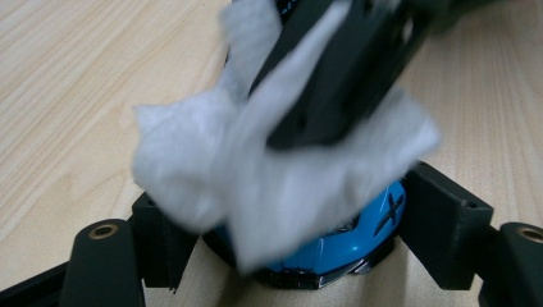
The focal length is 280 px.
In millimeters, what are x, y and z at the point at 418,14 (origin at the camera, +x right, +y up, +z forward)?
(30, 29, 57)

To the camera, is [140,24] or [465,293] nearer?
[465,293]

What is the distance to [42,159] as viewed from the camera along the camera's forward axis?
121mm

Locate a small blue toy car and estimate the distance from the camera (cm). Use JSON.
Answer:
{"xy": [357, 241], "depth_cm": 7.5}

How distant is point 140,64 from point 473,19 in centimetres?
18.7

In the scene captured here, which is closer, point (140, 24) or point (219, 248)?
point (219, 248)

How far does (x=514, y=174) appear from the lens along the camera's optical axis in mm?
110

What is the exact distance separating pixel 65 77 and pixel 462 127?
19.6 centimetres

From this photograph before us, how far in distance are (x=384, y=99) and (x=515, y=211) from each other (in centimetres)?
8.1

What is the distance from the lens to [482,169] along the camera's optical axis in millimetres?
112

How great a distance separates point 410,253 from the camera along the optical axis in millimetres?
97

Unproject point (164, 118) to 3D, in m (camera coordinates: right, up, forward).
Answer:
(-0.028, 0.009, 0.071)

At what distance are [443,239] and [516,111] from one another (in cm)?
10.1

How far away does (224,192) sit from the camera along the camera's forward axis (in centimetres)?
6.7

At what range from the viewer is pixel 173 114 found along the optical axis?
7.2 cm

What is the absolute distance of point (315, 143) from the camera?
6.8cm

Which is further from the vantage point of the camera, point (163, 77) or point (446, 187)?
point (163, 77)

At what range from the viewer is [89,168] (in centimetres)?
11.8
